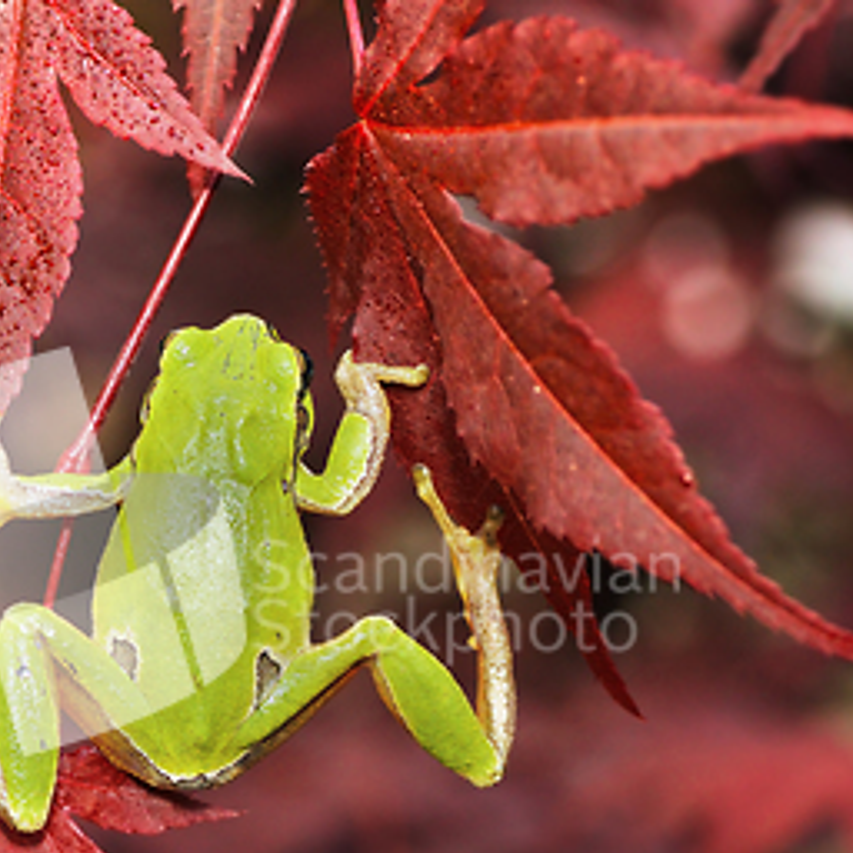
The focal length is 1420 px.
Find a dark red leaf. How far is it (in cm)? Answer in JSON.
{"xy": [508, 304], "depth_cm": 9.8}
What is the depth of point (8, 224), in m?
0.10
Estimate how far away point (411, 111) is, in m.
0.10
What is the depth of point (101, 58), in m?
0.10
